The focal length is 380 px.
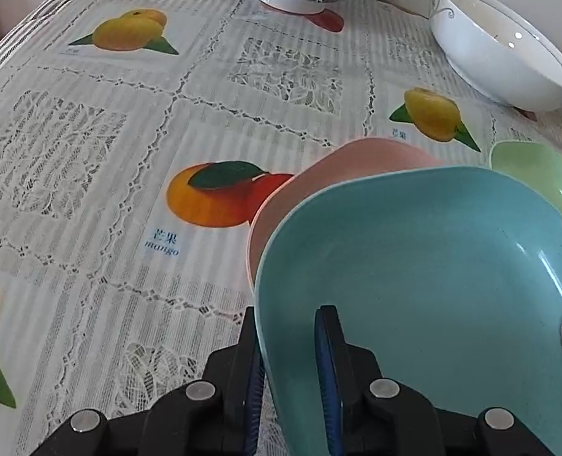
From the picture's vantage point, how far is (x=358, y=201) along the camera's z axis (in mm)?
142

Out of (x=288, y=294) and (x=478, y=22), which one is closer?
(x=288, y=294)

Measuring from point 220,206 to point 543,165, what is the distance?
0.27 m

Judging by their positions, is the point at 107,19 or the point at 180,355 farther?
the point at 107,19

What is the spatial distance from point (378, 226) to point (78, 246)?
5.38 inches

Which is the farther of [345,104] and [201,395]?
[345,104]

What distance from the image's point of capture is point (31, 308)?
140 millimetres

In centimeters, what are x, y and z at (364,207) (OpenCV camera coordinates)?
(3.2, -0.8, 14.5)

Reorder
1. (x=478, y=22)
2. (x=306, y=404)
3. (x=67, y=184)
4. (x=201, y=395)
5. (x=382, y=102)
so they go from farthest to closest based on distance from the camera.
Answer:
1. (x=478, y=22)
2. (x=382, y=102)
3. (x=67, y=184)
4. (x=306, y=404)
5. (x=201, y=395)

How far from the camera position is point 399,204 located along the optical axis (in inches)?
5.91

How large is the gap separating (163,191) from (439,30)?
299 millimetres

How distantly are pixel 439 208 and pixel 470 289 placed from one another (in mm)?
38

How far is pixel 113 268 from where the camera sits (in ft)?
0.53

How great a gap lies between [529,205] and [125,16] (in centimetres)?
31.2

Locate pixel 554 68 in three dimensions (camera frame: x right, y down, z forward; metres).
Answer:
(0.324, -0.190, 0.331)

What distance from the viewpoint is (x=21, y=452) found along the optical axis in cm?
10.7

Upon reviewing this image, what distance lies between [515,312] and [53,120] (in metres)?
0.27

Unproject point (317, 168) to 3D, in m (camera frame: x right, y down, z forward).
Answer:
(0.018, -0.029, 0.179)

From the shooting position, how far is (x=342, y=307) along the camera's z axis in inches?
5.45

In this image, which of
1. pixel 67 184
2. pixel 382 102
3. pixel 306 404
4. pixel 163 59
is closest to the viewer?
pixel 306 404

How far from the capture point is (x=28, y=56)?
213 millimetres

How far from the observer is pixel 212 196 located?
193mm

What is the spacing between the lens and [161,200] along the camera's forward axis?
184 millimetres
